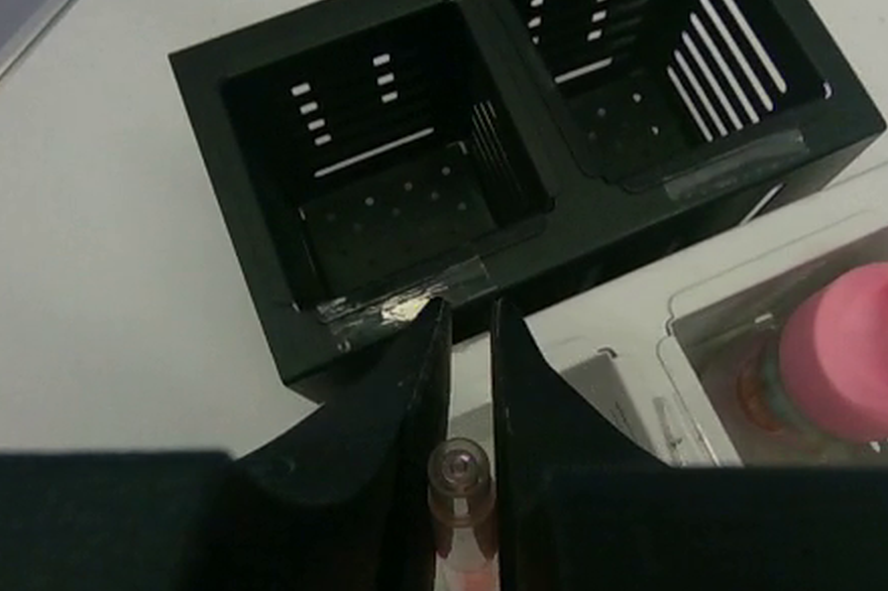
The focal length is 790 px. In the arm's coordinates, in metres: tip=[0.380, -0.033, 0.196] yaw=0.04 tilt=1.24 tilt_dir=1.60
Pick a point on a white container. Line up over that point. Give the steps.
White container: at (626, 394)
Where the gripper would land: (469, 410)
Error right in the image ≈ 0.039 m
Error up in the image ≈ 0.003 m
Image right, in the arm's axes = (cos(yaw), sin(yaw)) = (cos(0.04), sin(0.04)) = (0.999, 0.040)
Image up, in the arm's axes = (-sin(yaw), cos(yaw)) = (-0.040, 0.999)
Move = error right * image right + error up * image up = 0.039 * (0.999, 0.040) + 0.003 * (-0.040, 0.999) = (0.039, 0.005) m
Target = tip + move = (0.380, -0.033) + (0.039, 0.005) = (0.419, -0.028) m
Distance to move = sqrt(0.039^2 + 0.005^2) = 0.039 m
Already lined up (within 0.02 m)? 0.039 >= 0.02, so no
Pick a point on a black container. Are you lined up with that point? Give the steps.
Black container: at (515, 144)
Where the gripper would land: (469, 410)
Error right in the image ≈ 0.012 m
Error up in the image ≈ 0.080 m
Image right, in the arm's axes = (cos(yaw), sin(yaw)) = (cos(0.04), sin(0.04)) = (0.999, 0.040)
Image up, in the arm's axes = (-sin(yaw), cos(yaw)) = (-0.040, 0.999)
Move = error right * image right + error up * image up = 0.012 * (0.999, 0.040) + 0.080 * (-0.040, 0.999) = (0.009, 0.080) m
Target = tip + move = (0.380, -0.033) + (0.009, 0.080) = (0.389, 0.047) m
Distance to move = sqrt(0.009^2 + 0.080^2) = 0.081 m
Lined up (within 0.02 m)? 0.081 >= 0.02, so no
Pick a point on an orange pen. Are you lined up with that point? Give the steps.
Orange pen: at (459, 537)
Where the gripper would land: (469, 410)
Error right in the image ≈ 0.001 m
Error up in the image ≈ -0.032 m
Image right, in the arm's axes = (cos(yaw), sin(yaw)) = (cos(0.04), sin(0.04)) = (0.999, 0.040)
Image up, in the arm's axes = (-sin(yaw), cos(yaw)) = (-0.040, 0.999)
Move = error right * image right + error up * image up = 0.001 * (0.999, 0.040) + (-0.032) * (-0.040, 0.999) = (0.002, -0.032) m
Target = tip + move = (0.380, -0.033) + (0.002, -0.032) = (0.382, -0.065) m
Distance to move = sqrt(0.002^2 + (-0.032)^2) = 0.032 m
Lined up (within 0.02 m)? 0.032 >= 0.02, so no
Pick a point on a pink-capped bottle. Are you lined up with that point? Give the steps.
Pink-capped bottle: at (882, 347)
Where the gripper would land: (469, 410)
Error right in the image ≈ 0.096 m
Error up in the image ≈ 0.010 m
Image right, in the arm's axes = (cos(yaw), sin(yaw)) = (cos(0.04), sin(0.04)) = (0.999, 0.040)
Image up, in the arm's axes = (-sin(yaw), cos(yaw)) = (-0.040, 0.999)
Move = error right * image right + error up * image up = 0.096 * (0.999, 0.040) + 0.010 * (-0.040, 0.999) = (0.096, 0.014) m
Target = tip + move = (0.380, -0.033) + (0.096, 0.014) = (0.476, -0.019) m
Distance to move = sqrt(0.096^2 + 0.014^2) = 0.097 m
Lined up (within 0.02 m)? 0.097 >= 0.02, so no
